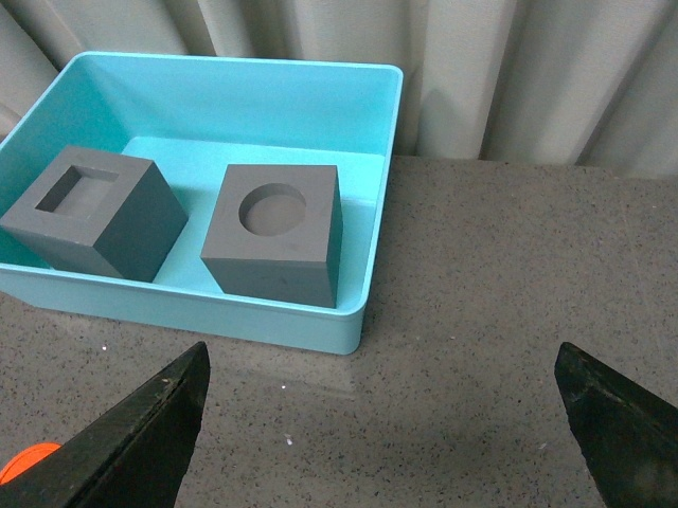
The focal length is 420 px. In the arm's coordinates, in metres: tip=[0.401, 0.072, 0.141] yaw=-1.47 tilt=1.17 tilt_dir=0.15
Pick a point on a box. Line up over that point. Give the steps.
Box: at (196, 115)
Spot straight below the gripper: (381, 492)
Error right in the image ≈ -0.179 m
Error up in the image ≈ 0.340 m
Image right, in the arm's axes = (cos(yaw), sin(yaw)) = (cos(-1.47), sin(-1.47)) = (0.101, -0.995)
Image up, in the arm's axes = (-sin(yaw), cos(yaw)) = (0.995, 0.101)
Move = error right * image right + error up * image up = -0.179 * (0.101, -0.995) + 0.340 * (0.995, 0.101) = (0.320, 0.212) m
Goal = tip + move = (0.401, 0.072) + (0.320, 0.212) = (0.721, 0.284) m
Length of the move = sqrt(0.320^2 + 0.212^2) = 0.384 m
Lined up to begin with (within 0.02 m)? 0.384 >= 0.02, so no
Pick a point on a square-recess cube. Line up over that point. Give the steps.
Square-recess cube: at (102, 214)
Spot straight below the gripper: (381, 492)
Error right in the image ≈ -0.205 m
Error up in the image ≈ 0.173 m
Image right, in the arm's axes = (cos(yaw), sin(yaw)) = (cos(-1.47), sin(-1.47)) = (0.101, -0.995)
Image up, in the arm's axes = (-sin(yaw), cos(yaw)) = (0.995, 0.101)
Move = error right * image right + error up * image up = -0.205 * (0.101, -0.995) + 0.173 * (0.995, 0.101) = (0.151, 0.221) m
Goal = tip + move = (0.401, 0.072) + (0.151, 0.221) = (0.552, 0.293) m
Length of the move = sqrt(0.151^2 + 0.221^2) = 0.268 m
Lined up to begin with (within 0.02 m)? 0.268 >= 0.02, so no
